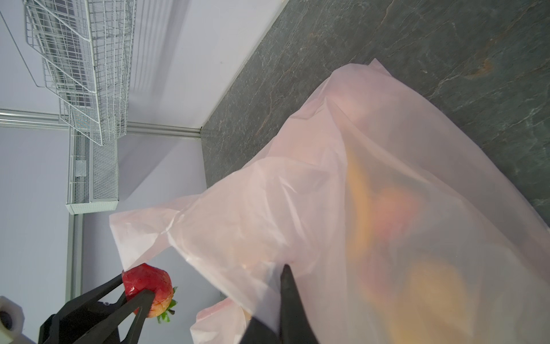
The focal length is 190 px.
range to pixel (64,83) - 48 cm
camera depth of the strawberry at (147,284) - 22 cm
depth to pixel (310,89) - 34 cm
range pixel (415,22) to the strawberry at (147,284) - 41 cm
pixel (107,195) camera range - 58 cm
